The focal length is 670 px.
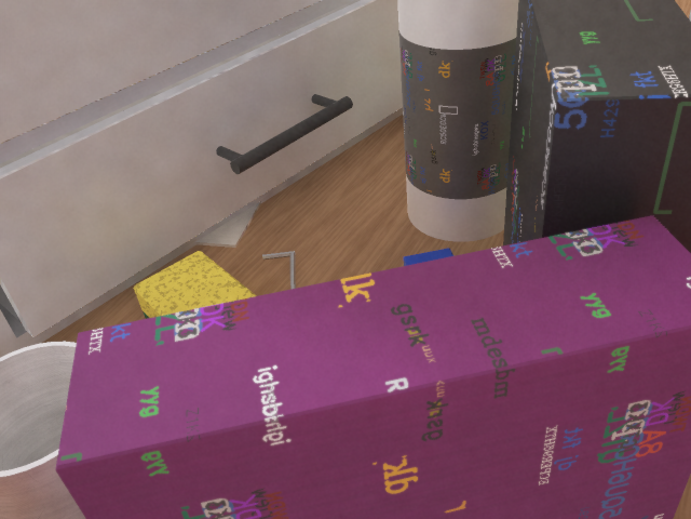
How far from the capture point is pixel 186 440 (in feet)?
0.649

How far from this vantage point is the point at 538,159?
29.2cm

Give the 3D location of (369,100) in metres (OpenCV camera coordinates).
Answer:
(0.023, -0.150, 0.634)

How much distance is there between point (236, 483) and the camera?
21.5 cm

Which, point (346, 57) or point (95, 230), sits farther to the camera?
point (346, 57)

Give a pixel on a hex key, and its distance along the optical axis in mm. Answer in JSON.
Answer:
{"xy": [292, 264], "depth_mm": 519}

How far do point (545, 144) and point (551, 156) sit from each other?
0.015m

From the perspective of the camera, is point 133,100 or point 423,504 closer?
point 423,504

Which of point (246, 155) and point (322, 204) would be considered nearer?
point (246, 155)

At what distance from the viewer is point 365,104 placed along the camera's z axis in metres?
0.632

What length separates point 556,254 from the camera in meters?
0.245

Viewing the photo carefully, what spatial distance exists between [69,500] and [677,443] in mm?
267

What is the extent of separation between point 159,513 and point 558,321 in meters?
0.143

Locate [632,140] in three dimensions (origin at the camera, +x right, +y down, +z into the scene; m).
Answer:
(0.106, -0.044, 0.248)

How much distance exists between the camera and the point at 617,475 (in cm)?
25.9

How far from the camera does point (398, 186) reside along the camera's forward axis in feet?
1.954

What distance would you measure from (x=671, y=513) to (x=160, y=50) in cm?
39.8

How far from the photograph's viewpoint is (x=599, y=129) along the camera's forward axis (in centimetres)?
24.7
